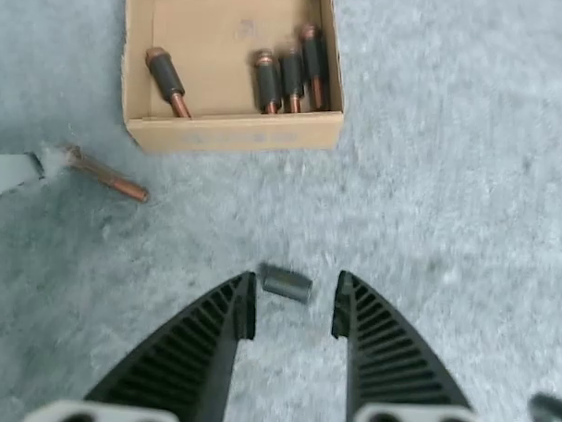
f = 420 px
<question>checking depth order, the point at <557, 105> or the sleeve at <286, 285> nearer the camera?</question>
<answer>the sleeve at <286, 285></answer>
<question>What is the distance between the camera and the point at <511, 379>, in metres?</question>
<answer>0.293 m</answer>
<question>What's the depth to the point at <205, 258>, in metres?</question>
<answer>0.314 m</answer>
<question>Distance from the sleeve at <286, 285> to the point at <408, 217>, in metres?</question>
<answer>0.110 m</answer>
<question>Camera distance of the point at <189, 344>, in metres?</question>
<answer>0.090 m</answer>
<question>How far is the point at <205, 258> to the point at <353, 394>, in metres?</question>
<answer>0.235 m</answer>
